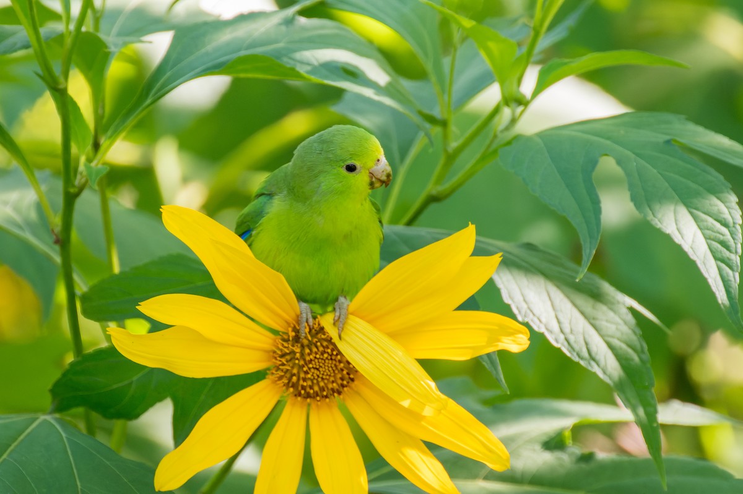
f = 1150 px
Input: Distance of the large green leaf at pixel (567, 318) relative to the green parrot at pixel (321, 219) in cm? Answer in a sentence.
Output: It's about 9.7 cm.
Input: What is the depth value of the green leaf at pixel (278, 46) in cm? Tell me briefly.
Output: Close to 43.4 cm.
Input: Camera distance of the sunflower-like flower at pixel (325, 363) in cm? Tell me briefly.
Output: Estimated at 41.6 cm.
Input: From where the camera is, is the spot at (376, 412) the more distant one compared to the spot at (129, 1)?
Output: no
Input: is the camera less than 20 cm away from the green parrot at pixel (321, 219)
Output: no
